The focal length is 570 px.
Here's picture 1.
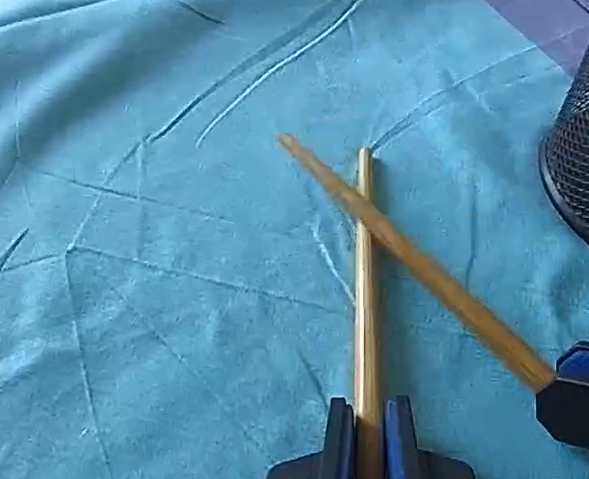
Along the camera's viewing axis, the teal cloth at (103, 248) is 0.155 meters out.
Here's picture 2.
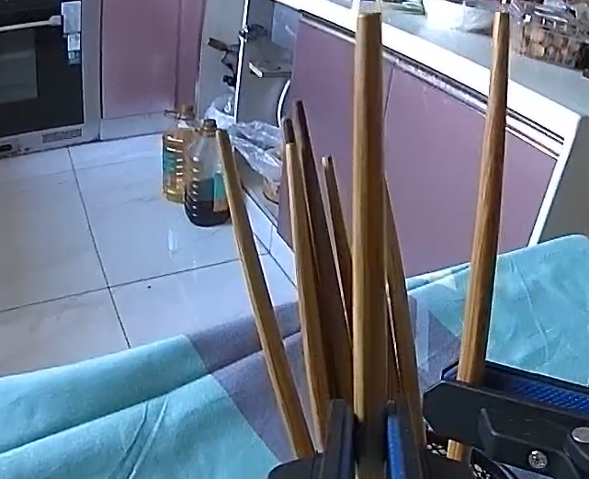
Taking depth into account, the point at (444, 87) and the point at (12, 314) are 1.230 meters apart.
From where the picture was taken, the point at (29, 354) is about 1.307 meters away.
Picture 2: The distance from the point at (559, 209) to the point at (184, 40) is 1.847 meters.
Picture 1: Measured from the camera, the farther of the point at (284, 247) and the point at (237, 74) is the point at (237, 74).
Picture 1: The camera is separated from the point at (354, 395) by 0.129 meters.
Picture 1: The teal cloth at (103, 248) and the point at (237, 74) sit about 0.086 meters from each other.
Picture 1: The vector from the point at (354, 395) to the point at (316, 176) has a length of 0.072 meters.
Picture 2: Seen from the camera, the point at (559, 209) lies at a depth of 0.777 meters.
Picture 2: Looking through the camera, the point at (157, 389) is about 0.350 meters away.
